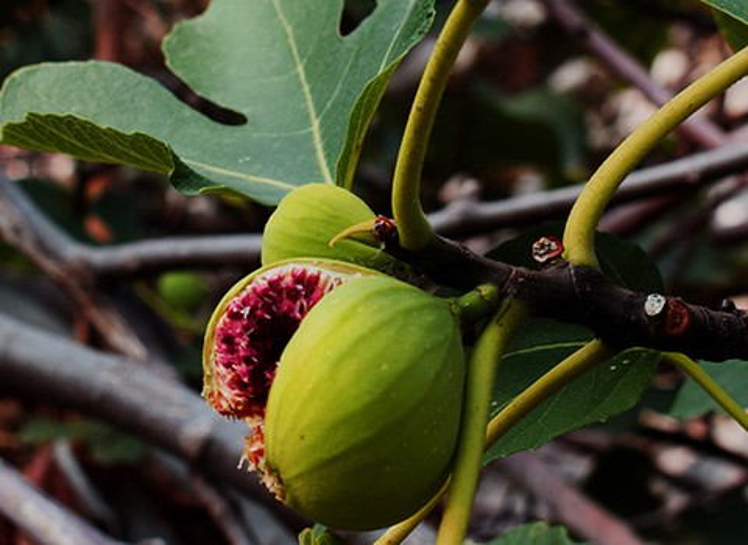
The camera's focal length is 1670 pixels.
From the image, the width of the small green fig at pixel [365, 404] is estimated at 1.4 in.
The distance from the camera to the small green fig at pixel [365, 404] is 12.3 in.
